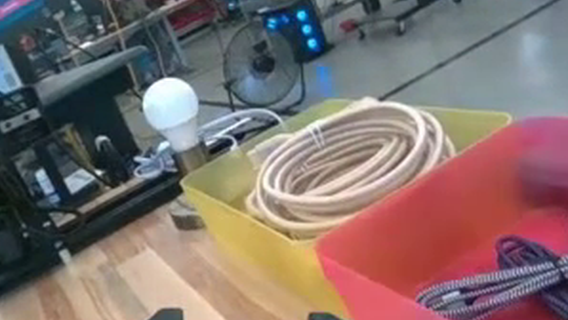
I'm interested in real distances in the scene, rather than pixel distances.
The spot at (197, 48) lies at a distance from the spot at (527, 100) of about 295 cm.
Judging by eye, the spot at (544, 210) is 45 cm from the camera.
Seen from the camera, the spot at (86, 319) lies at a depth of 55 cm.
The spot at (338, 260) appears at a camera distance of 39 cm.
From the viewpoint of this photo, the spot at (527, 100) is 293 cm away.
